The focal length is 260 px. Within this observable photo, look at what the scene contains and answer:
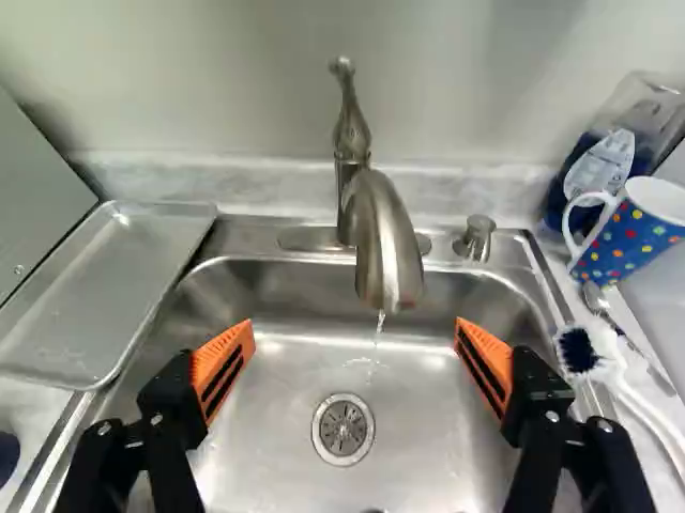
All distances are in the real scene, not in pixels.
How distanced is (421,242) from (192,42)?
0.43m

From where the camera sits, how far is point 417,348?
51.8 centimetres

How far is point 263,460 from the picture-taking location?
17.01 inches

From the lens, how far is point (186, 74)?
35.3cm

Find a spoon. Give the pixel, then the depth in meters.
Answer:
(595, 299), 0.350 meters

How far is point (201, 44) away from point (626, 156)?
560 mm

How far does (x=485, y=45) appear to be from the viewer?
306mm

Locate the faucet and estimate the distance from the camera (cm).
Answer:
(389, 251), 17.5 cm

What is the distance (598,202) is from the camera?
0.35 metres

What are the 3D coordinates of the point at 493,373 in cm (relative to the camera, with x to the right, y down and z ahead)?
(7.2, 5.4, 13.0)

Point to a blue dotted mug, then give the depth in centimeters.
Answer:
[628,238], 30.7 centimeters

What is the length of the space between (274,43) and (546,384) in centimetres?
43.8

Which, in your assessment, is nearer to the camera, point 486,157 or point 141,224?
point 486,157

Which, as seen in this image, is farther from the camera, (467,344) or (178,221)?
(178,221)

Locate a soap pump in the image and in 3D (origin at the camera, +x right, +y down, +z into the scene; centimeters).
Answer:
(475,238), at (19.3, -4.4, 39.9)

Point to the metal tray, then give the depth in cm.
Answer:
[107,290], 38.8 cm

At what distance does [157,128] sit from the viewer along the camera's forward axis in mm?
419

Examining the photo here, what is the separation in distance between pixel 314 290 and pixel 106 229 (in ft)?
1.32

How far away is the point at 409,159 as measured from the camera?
43.0cm

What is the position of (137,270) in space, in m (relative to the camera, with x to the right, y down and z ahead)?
(-0.350, 0.006, 0.412)

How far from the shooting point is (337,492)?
40.9 centimetres

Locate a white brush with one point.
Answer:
(630, 390)

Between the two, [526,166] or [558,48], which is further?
[526,166]
